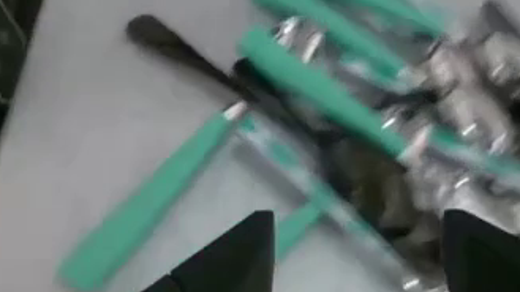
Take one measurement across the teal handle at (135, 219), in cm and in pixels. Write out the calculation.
Real size ≈ 11.0 cm
Edge pixels: (70, 285), (232, 123)
Size in the image = sqrt((232 - 70)^2 + (285 - 123)^2) = 229 px
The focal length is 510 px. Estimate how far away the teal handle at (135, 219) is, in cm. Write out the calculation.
Depth = focal length * real size / size in the image = 510 * 11.0 / 229 = 24.5 cm
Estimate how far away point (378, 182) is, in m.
0.27
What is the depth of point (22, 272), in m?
0.23
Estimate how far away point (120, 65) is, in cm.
29.2
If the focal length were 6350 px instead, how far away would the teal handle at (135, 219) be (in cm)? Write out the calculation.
Depth = focal length * real size / size in the image = 6350 * 11.0 / 229 = 305.0 cm
